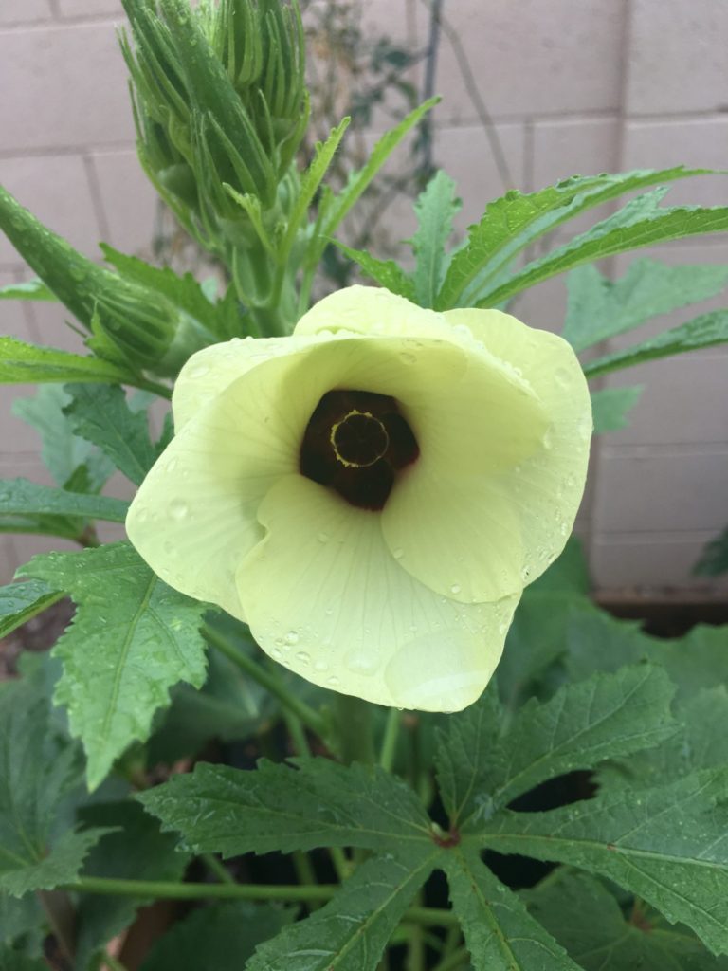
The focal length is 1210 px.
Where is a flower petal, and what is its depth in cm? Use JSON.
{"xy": [255, 453], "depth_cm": 20.3}
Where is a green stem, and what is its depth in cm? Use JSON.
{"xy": [234, 894], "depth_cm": 26.6}
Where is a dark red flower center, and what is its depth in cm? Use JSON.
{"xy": [357, 446], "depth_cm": 23.2}
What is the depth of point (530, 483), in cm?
20.3
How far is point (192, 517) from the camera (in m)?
0.196
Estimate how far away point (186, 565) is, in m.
0.197
